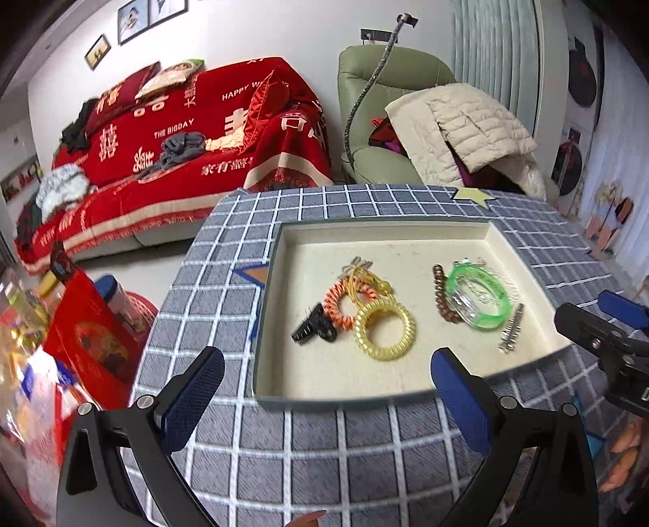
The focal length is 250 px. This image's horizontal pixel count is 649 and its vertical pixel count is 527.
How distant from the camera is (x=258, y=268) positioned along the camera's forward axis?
28.7 centimetres

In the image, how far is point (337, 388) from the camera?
180 mm

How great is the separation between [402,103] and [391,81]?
45.1 cm

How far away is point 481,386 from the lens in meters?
0.07

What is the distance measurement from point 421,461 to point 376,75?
2.982 ft

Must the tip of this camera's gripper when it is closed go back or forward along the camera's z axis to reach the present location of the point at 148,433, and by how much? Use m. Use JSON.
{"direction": "back", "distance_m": 0.083}

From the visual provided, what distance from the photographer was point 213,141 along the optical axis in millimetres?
1128

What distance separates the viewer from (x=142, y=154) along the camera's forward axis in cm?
116.8

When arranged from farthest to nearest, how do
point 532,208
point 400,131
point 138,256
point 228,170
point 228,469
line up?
point 138,256 > point 228,170 > point 400,131 > point 532,208 > point 228,469

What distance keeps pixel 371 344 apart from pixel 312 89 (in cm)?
166.0

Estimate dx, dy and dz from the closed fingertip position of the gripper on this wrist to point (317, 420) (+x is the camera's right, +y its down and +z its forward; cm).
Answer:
(-0.7, 7.1, 3.3)

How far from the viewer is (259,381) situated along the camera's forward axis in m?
0.16

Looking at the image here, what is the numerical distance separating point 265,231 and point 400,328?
22.9 cm

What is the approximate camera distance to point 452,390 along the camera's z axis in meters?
0.08

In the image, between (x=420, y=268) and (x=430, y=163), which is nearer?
(x=420, y=268)

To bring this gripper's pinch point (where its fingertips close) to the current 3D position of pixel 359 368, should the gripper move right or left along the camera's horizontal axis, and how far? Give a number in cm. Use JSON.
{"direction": "right", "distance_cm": 2.6}

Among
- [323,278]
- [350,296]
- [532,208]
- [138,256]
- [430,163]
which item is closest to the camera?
[350,296]

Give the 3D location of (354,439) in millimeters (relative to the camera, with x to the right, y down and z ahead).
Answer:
(19, 116, 152)

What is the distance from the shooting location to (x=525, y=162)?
60.0cm

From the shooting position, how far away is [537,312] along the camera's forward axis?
207mm

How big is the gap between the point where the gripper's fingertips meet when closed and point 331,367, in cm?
7.4

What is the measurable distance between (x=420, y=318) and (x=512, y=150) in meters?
0.65

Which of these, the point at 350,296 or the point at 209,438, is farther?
the point at 350,296

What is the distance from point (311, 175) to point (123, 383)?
85.7cm

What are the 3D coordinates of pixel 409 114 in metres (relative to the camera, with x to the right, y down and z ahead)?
(0.274, -0.543, 0.672)

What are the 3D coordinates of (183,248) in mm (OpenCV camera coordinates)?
(-811, -165, 1235)

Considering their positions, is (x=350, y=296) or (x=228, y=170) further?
(x=228, y=170)
